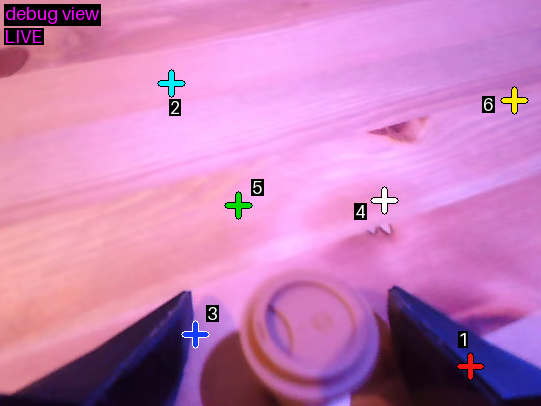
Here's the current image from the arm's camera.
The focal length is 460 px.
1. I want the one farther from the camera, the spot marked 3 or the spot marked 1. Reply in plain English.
The spot marked 3 lies farther out.
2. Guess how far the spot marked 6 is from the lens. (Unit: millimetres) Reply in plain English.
The spot marked 6 sits about 209 mm away.
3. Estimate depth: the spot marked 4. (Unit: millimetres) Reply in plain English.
Looks like 167 mm.
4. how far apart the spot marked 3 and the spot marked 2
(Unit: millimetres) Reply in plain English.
It comes to 124 mm.
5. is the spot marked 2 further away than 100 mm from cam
Yes.
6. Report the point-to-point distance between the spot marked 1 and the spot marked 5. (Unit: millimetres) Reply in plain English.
I'd say 97 mm.
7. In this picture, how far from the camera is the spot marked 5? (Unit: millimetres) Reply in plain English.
163 mm or so.
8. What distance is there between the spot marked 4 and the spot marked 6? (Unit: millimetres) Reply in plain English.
Around 92 mm.
